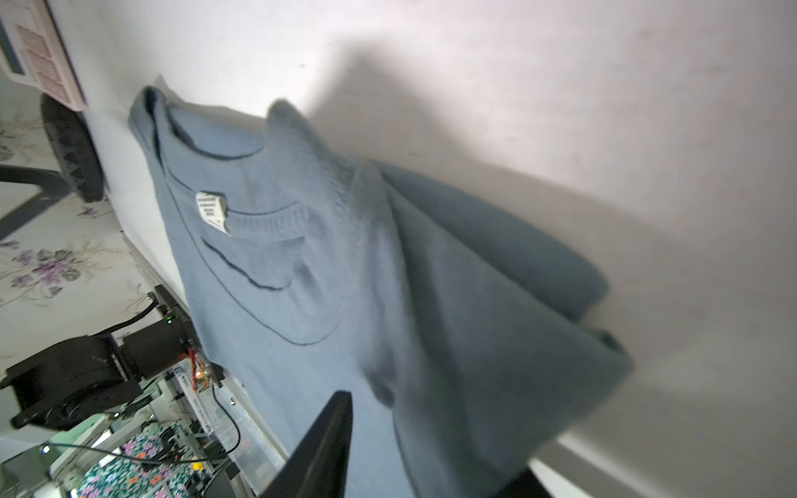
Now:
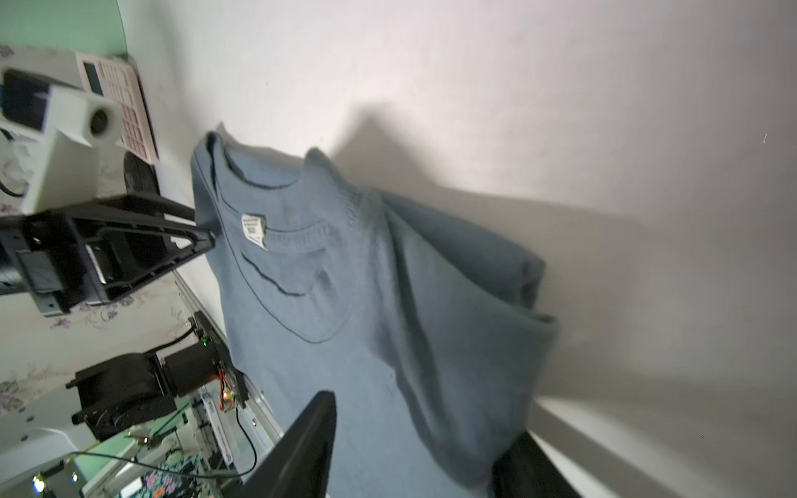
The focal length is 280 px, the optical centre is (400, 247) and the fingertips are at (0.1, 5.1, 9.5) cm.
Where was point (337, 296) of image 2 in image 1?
[323, 296]
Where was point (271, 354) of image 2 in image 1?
[248, 350]
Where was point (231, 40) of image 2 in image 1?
out of view
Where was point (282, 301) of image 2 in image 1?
[255, 294]
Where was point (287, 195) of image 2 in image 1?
[249, 168]
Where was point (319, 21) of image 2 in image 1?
out of view
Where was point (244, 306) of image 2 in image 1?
[211, 296]
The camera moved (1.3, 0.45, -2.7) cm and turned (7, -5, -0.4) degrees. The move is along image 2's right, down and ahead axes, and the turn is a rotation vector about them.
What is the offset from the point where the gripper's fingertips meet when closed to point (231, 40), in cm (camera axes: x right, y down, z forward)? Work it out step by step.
Match in image 1: out of view, so can't triangulate
Depth by eye ~ 15.4 cm
Right of the camera ~ -9.4 cm
Down from the camera ~ -10.7 cm
From the fingertips = (right, down, depth) - fingertips = (-9.4, -10.7, 15.4) - (0.1, 5.1, 9.5) = (-9.5, -15.8, 5.9) cm
If I closed now, would that point be between the fingertips? no
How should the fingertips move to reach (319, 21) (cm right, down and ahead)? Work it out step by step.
Match in image 1: out of view, so can't triangulate
Depth by eye ~ 10.3 cm
Right of the camera ~ -3.0 cm
Down from the camera ~ -7.8 cm
From the fingertips = (right, down, depth) - fingertips = (-3.0, -7.8, 10.3) - (0.1, 5.1, 9.5) = (-3.1, -12.9, 0.8) cm
If I closed now, would that point be between the fingertips? no
